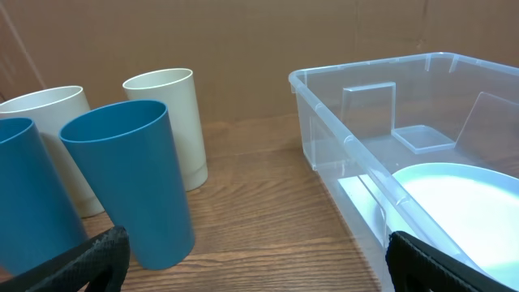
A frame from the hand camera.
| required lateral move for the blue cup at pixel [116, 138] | Left. |
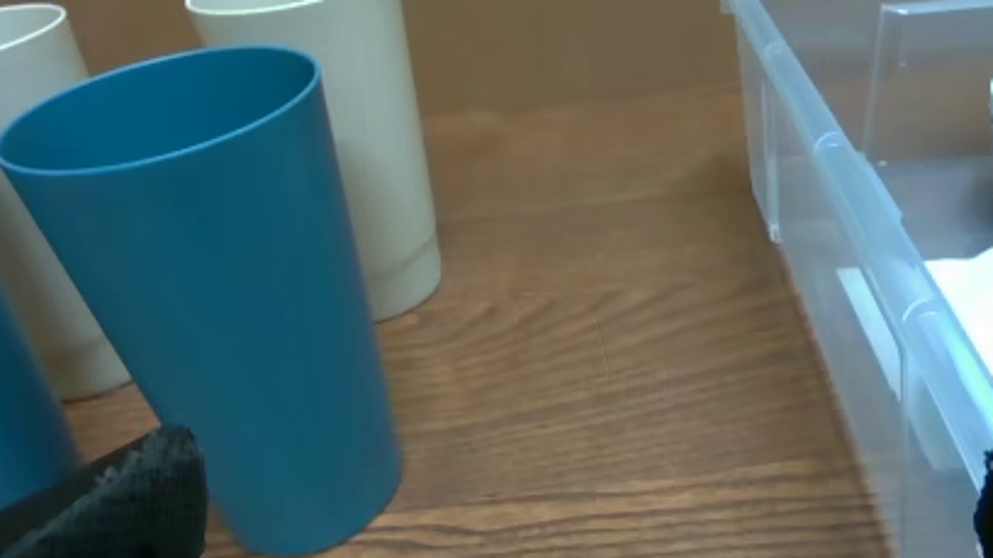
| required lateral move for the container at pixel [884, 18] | Right. |
